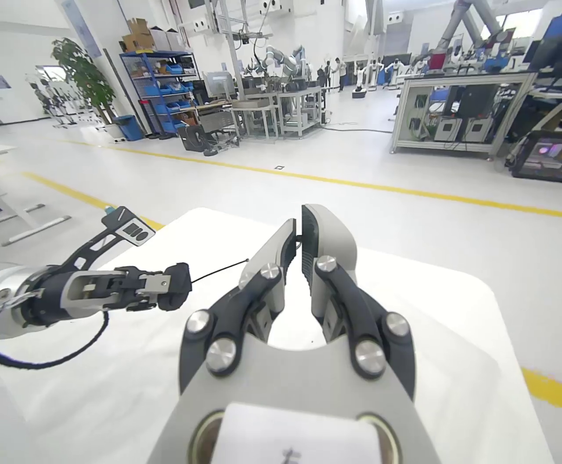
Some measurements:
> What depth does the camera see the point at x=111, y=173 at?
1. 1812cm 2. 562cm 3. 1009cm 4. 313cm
4.
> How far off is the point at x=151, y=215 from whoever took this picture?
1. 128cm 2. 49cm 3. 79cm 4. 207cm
4.
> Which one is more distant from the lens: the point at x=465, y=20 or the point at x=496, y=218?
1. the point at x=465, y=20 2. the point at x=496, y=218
1.
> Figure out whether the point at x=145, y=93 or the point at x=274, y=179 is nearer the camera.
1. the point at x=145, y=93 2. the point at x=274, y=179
2.
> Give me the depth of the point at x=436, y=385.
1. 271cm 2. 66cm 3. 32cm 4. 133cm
3.
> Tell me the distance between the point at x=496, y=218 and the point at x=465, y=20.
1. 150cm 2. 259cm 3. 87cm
2.
